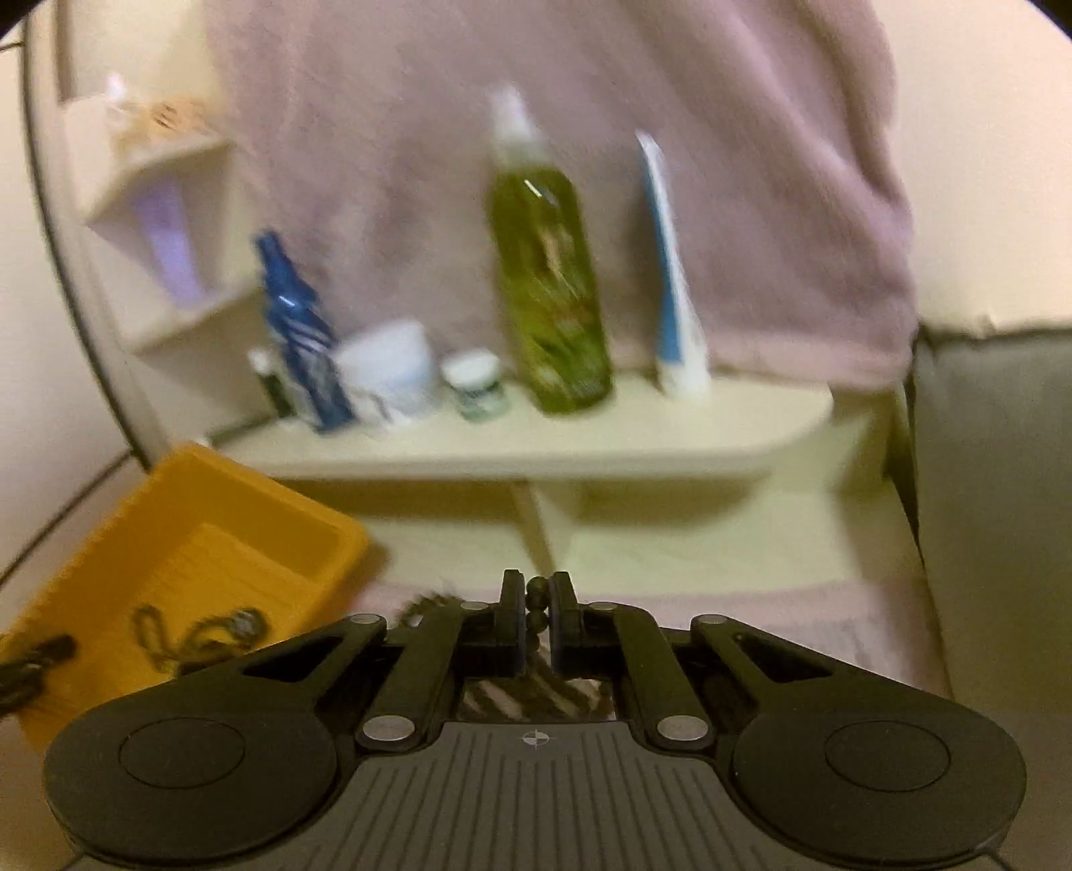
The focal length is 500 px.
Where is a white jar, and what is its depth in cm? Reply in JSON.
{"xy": [388, 376], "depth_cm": 29.8}
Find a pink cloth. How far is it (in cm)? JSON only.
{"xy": [359, 104], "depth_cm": 24.2}
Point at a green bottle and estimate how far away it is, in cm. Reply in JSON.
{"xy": [534, 213], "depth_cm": 22.9}
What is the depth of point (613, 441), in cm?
25.4
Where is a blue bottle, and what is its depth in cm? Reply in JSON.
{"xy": [303, 337], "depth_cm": 31.2}
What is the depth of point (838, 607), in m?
0.23
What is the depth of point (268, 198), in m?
0.30
